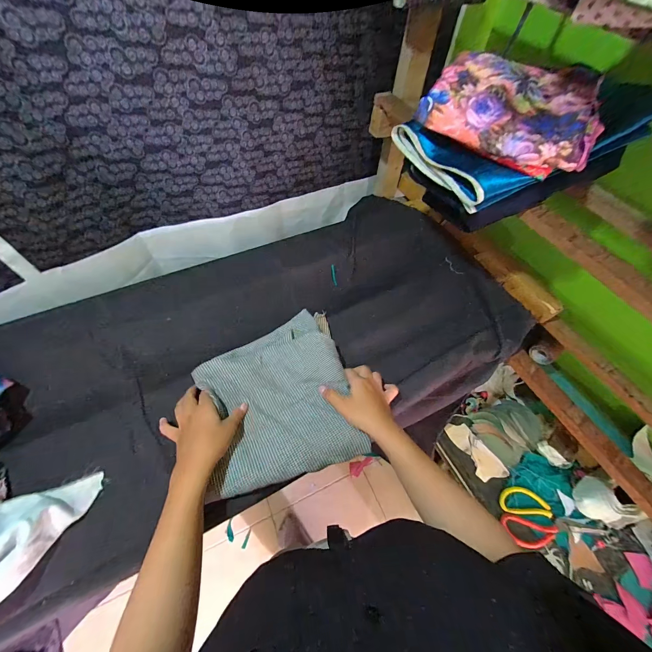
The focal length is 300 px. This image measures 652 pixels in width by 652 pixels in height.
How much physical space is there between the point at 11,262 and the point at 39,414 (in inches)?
13.95

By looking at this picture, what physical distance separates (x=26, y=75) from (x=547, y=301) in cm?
101.0

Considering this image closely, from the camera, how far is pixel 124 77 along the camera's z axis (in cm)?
51.7

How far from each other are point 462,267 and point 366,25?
0.55m

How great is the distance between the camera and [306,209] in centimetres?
90.7

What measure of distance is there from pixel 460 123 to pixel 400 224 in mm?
315

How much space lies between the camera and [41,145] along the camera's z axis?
522mm

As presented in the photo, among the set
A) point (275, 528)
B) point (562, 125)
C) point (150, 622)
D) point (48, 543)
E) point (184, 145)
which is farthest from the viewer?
point (275, 528)

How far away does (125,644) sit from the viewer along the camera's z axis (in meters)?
0.28

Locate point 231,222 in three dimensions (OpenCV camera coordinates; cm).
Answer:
(-25.1, -27.6, 78.8)

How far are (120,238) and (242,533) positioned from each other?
108.4 centimetres

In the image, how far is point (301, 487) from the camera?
1.21 meters

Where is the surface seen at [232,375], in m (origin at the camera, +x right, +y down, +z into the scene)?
(-0.153, 0.081, 0.489)

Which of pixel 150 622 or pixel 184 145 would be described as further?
pixel 184 145

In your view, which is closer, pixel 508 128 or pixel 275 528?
pixel 508 128

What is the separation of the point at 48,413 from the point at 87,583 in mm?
261

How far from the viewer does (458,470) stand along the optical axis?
709 millimetres

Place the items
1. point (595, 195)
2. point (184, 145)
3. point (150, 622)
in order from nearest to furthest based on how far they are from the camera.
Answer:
point (150, 622)
point (595, 195)
point (184, 145)

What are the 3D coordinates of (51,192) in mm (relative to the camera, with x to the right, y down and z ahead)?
(-530, -258, 573)

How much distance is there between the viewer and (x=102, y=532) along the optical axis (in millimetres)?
389

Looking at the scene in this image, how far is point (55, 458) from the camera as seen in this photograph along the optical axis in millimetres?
438

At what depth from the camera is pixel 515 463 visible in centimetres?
68.8
